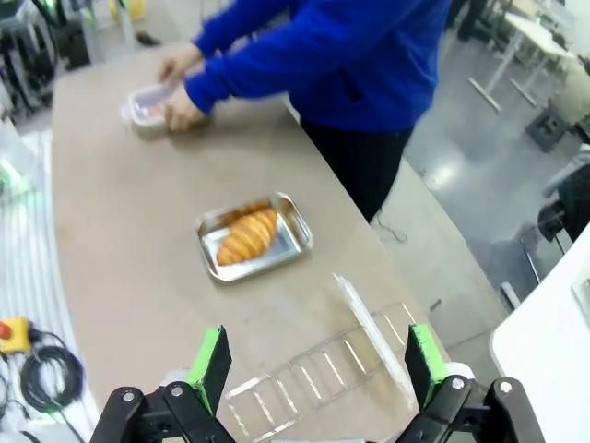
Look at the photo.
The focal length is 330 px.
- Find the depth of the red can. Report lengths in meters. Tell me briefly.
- I don't see any red can in this image.
